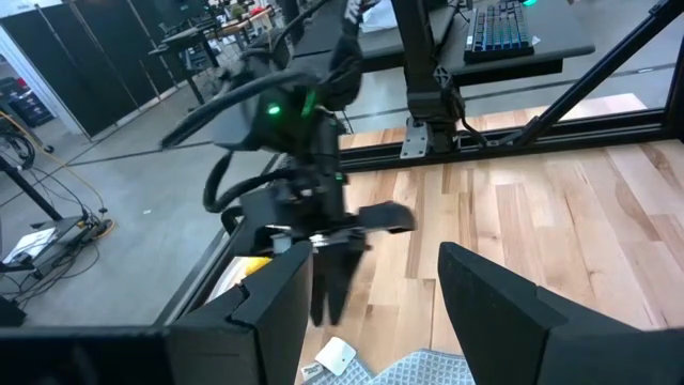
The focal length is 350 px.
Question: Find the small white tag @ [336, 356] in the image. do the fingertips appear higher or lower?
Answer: Higher.

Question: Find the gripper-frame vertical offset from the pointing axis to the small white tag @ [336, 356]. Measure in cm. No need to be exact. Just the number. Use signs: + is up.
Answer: -26

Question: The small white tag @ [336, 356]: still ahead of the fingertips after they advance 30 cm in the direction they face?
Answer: No.

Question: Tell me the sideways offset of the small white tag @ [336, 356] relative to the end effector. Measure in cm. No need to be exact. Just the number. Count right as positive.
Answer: -2

